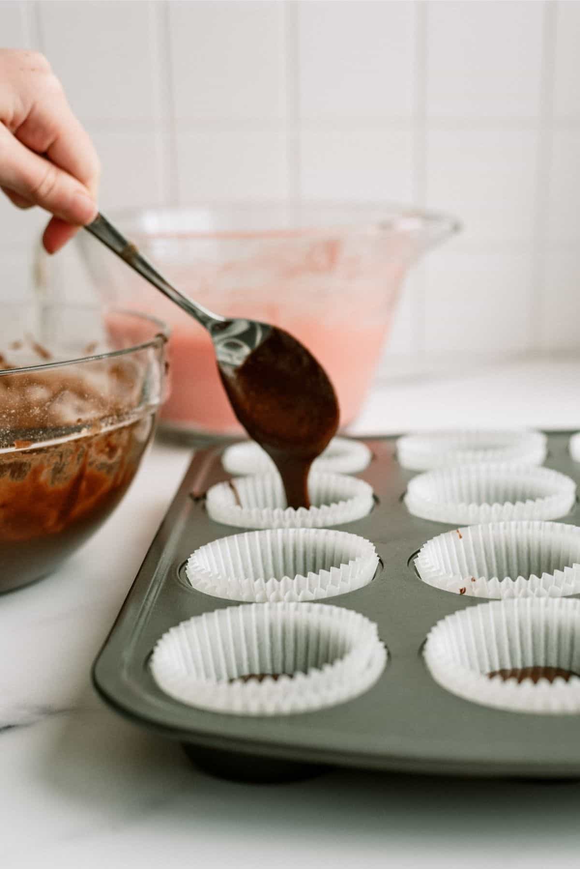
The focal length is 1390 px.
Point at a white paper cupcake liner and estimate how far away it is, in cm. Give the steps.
Position in the image: (267, 652)
Opposite edges: (151, 666), (385, 652)
Size in pixels = √((385 − 151)² + (666 − 652)²) = 234 px
Real size ≈ 6.9 cm
Depth = focal length × real size / size in pixels = 1390 × 6.9 / 234 = 41.0 cm
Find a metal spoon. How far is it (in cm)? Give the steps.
Position in the image: (257, 378)
Opposite edges: (101, 216), (320, 451)
Size in pixels = √((320 − 101)² + (451 − 216)²) = 321 px
Real size ≈ 11.8 cm
Depth = focal length × real size / size in pixels = 1390 × 11.8 / 321 = 51.1 cm
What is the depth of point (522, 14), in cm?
75.6
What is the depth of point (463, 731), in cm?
37.0
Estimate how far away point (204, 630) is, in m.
0.41
